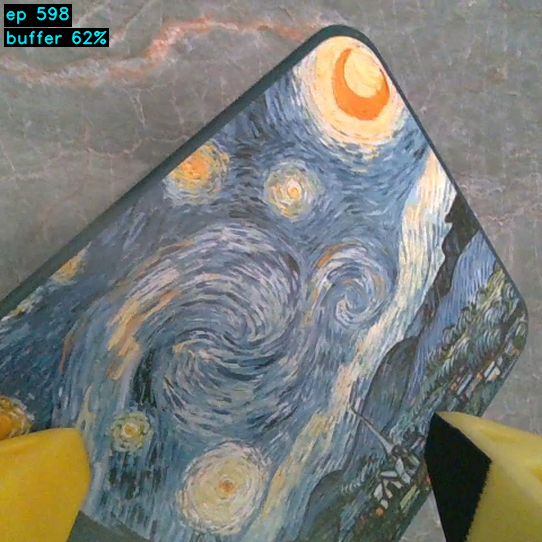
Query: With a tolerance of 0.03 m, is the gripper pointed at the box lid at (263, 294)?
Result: Yes.
